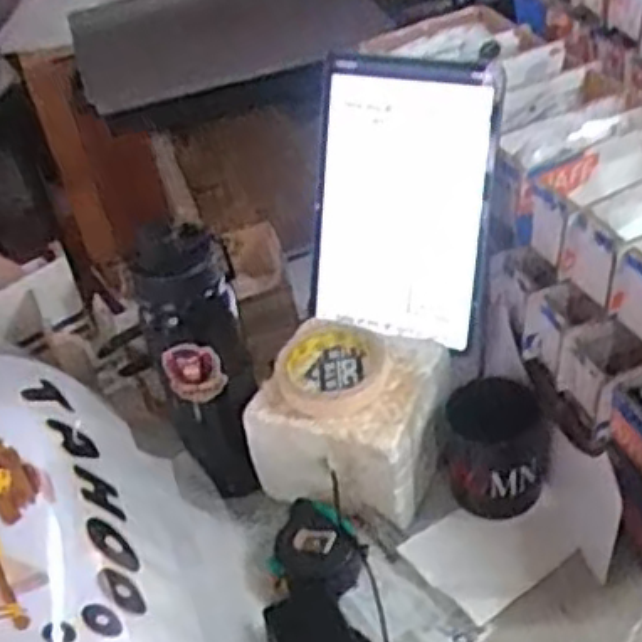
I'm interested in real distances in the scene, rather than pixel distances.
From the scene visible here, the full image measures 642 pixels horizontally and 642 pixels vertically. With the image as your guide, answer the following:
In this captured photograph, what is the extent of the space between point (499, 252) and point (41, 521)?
0.450 meters

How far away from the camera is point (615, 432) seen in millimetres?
739

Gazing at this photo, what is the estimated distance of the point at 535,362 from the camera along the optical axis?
2.755 feet

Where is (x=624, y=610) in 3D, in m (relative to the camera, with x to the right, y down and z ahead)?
(0.235, 0.225, 0.727)

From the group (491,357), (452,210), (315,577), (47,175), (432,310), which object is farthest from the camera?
(47,175)

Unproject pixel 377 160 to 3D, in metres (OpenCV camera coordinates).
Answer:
(0.053, -0.151, 0.902)

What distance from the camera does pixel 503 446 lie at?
29.88 inches

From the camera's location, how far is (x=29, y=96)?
232.0 centimetres

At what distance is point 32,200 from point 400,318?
1.762 m

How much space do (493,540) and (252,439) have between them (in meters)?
0.228

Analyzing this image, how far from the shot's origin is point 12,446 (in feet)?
2.171

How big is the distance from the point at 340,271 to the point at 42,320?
1.056 ft

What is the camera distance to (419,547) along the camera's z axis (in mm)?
808

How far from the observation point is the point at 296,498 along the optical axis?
83.3 cm

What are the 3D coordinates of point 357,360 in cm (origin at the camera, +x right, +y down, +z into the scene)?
(3.2, 3.5, 84.3)

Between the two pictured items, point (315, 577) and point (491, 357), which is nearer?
point (315, 577)

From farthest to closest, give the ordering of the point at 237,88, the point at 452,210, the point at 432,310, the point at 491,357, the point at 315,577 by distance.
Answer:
the point at 237,88 > the point at 432,310 > the point at 452,210 > the point at 491,357 > the point at 315,577

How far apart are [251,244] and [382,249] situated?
0.495ft

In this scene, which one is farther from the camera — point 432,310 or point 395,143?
point 432,310

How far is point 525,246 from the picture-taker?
2.735ft

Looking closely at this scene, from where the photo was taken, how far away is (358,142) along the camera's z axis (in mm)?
868

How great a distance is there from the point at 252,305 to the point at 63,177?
4.973 feet

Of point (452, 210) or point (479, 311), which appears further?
point (452, 210)
